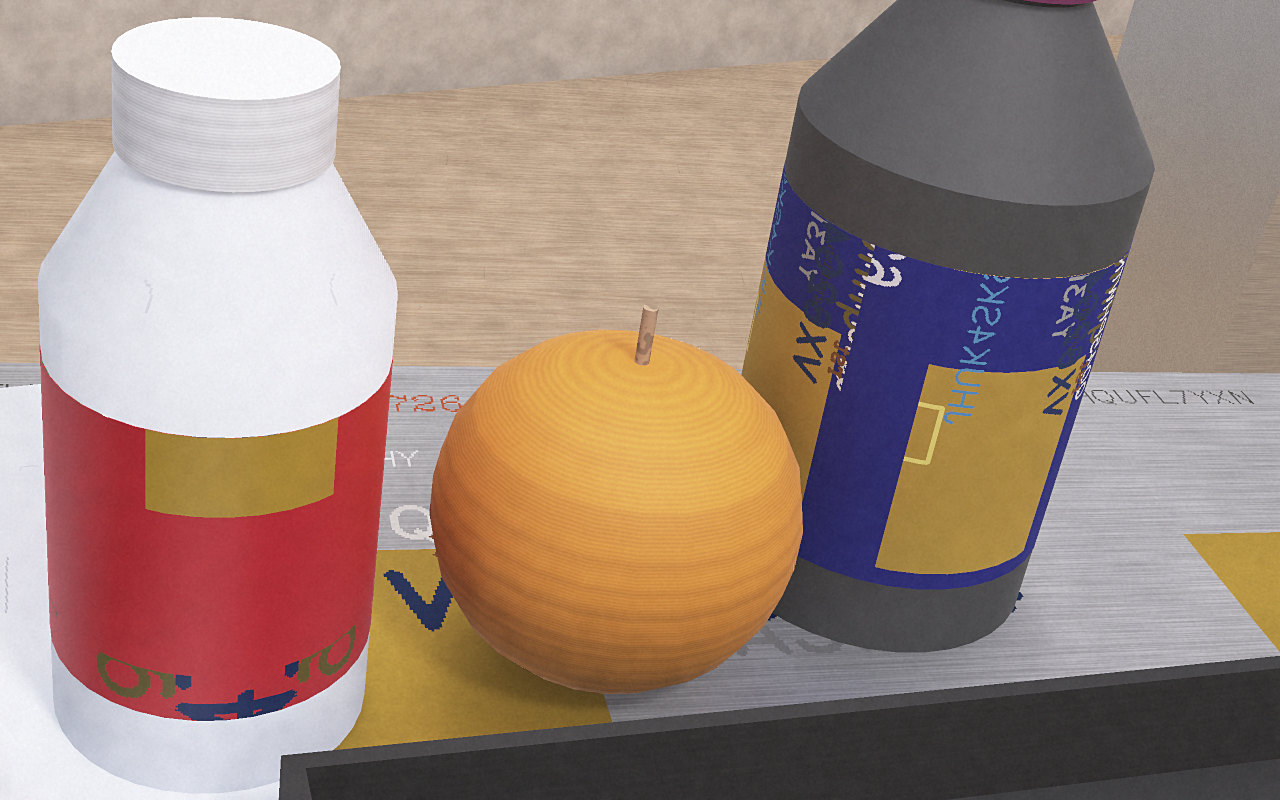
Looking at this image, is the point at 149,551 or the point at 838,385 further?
the point at 838,385

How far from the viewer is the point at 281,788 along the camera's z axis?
0.24 meters

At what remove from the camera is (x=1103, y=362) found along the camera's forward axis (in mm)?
1752

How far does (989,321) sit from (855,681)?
7.2 cm

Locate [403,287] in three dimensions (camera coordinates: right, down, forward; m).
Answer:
(-0.326, -0.155, 2.384)

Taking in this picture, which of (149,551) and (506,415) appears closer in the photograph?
(149,551)

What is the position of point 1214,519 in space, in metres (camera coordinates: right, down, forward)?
(0.127, 0.026, 0.382)

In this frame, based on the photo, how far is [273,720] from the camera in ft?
0.87

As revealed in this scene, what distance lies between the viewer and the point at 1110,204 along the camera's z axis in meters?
0.28

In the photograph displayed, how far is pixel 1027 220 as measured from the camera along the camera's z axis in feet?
0.92

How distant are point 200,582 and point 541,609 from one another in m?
0.05

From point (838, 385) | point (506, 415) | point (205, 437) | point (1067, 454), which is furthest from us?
point (1067, 454)

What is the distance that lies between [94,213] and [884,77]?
129mm

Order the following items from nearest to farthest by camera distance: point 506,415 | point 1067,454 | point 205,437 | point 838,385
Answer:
point 205,437
point 506,415
point 838,385
point 1067,454

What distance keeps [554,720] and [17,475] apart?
11.8cm

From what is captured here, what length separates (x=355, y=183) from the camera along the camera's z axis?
264.8 centimetres

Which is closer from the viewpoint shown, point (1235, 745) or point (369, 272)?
point (369, 272)

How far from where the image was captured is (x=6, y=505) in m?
0.32

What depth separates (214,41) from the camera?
0.777 feet

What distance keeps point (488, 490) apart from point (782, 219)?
75 millimetres

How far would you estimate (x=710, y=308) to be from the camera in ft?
8.09

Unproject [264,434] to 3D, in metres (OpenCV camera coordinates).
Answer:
(-0.051, 0.005, 0.237)

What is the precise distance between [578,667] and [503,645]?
0.046ft
